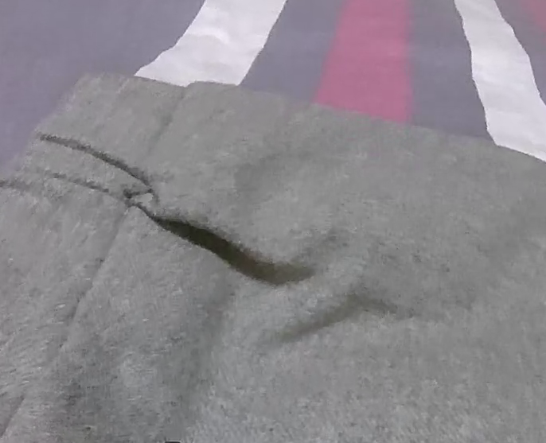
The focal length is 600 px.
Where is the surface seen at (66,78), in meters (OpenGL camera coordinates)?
(-0.107, 0.078, -0.293)

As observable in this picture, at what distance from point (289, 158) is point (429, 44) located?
0.253 meters

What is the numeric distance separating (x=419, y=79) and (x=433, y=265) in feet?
0.670

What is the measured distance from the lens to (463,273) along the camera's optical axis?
0.634 ft

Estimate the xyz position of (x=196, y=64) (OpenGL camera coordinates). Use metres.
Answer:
(-0.042, 0.089, -0.322)

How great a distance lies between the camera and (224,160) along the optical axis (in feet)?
0.663

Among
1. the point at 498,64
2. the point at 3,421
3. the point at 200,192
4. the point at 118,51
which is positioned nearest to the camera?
the point at 3,421

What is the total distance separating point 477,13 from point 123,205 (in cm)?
46.7

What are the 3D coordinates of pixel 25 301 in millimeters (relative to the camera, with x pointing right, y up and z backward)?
(-65, -20, -146)

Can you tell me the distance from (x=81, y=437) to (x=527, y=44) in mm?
498

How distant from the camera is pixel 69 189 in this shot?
18.3 cm

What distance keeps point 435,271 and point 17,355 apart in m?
0.129

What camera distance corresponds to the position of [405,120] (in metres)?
0.309

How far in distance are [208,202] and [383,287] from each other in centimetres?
5.9

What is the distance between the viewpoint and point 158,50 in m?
0.330

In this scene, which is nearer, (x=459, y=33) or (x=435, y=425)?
(x=435, y=425)

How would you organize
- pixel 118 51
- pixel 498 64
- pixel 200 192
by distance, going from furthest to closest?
1. pixel 498 64
2. pixel 118 51
3. pixel 200 192

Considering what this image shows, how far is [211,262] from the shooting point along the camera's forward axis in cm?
17.4

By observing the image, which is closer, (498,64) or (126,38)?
(126,38)

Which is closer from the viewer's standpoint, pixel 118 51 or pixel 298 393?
pixel 298 393

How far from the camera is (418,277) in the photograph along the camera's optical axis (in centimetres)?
18.4

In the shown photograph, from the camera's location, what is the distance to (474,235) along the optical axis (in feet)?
0.690

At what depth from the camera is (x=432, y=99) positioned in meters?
0.338
